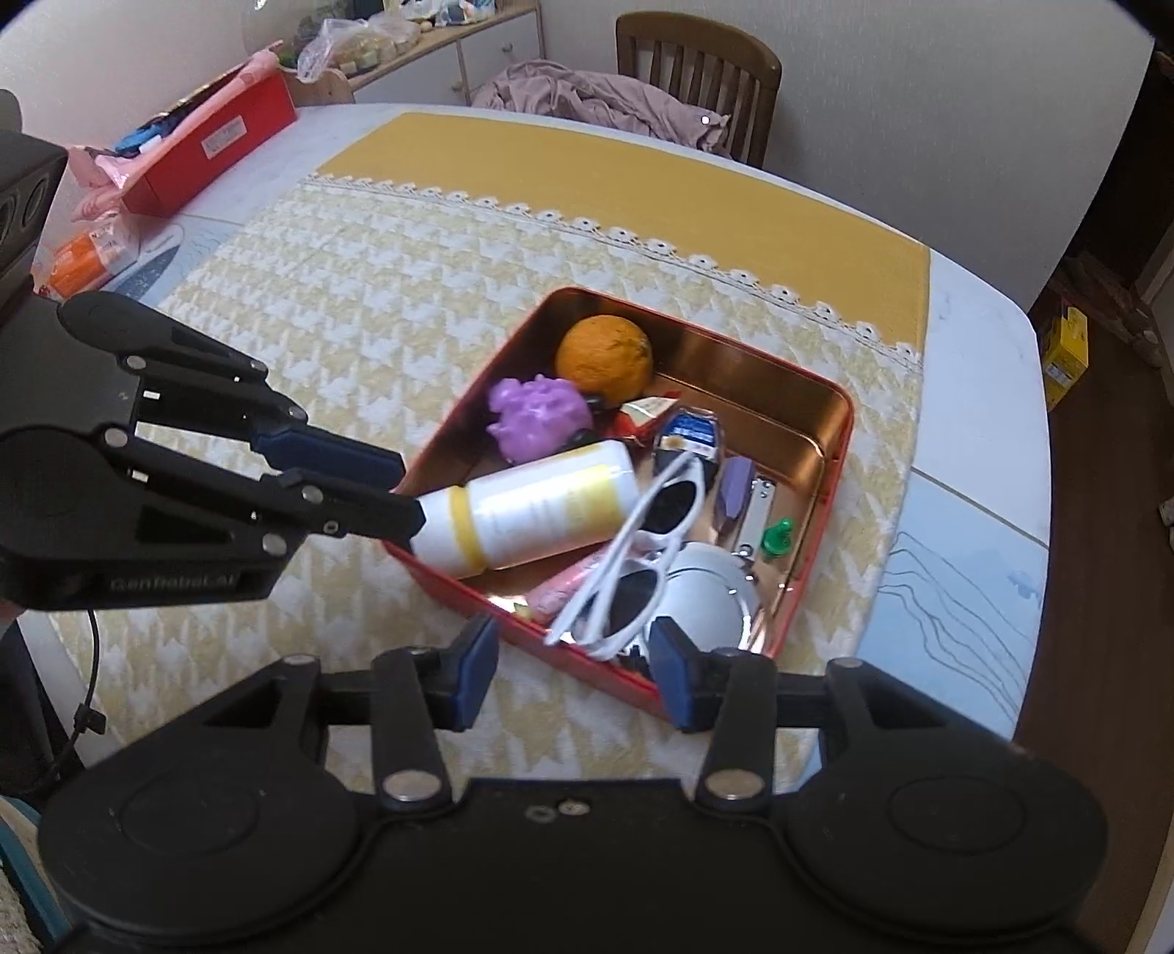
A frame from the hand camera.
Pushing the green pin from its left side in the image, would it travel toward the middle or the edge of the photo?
the edge
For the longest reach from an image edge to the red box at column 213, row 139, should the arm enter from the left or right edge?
right
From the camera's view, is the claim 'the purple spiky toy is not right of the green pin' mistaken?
no
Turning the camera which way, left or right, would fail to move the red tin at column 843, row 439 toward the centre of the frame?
left
